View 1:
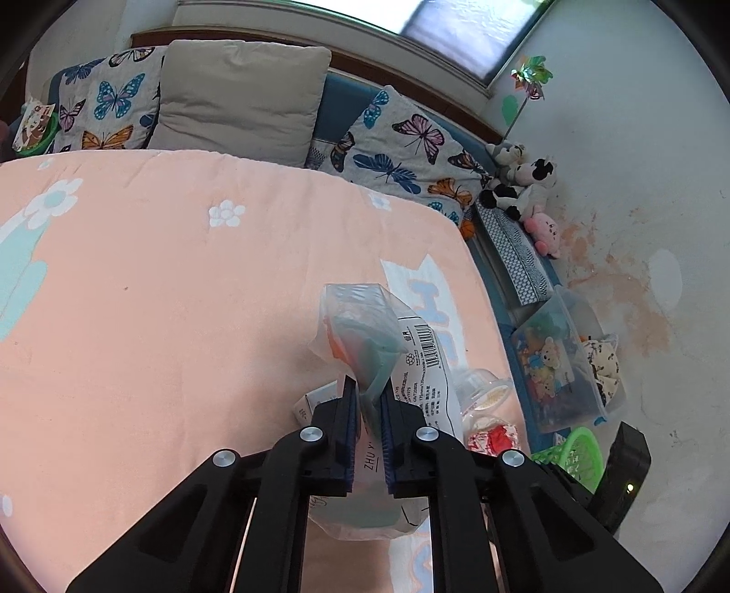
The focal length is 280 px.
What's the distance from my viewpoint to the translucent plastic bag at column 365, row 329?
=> 128 mm
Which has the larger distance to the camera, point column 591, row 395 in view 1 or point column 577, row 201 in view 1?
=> Point column 577, row 201 in view 1
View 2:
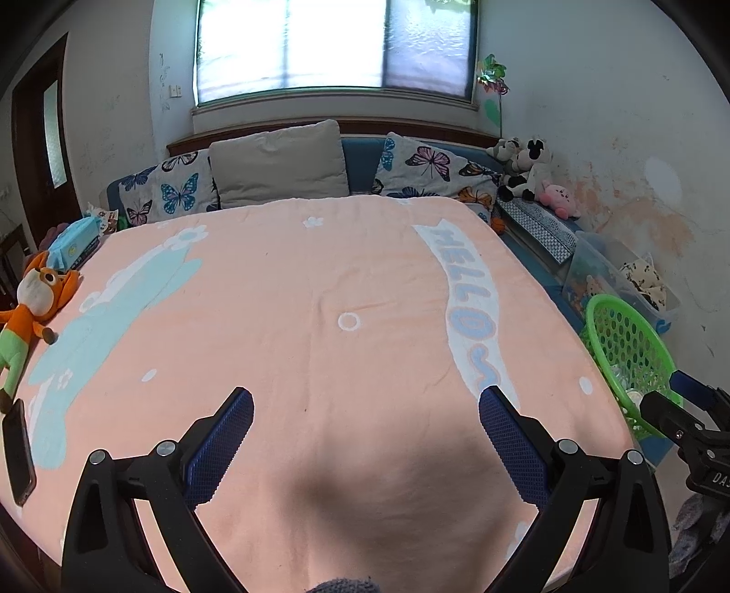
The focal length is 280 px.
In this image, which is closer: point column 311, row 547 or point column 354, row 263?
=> Point column 311, row 547
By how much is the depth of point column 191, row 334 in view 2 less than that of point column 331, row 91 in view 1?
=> 485 mm
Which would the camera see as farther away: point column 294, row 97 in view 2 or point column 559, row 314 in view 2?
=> Point column 294, row 97 in view 2
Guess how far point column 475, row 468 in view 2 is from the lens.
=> 187 mm
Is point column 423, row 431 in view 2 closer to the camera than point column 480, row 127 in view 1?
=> Yes
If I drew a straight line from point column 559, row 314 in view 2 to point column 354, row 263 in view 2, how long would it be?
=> 303 mm
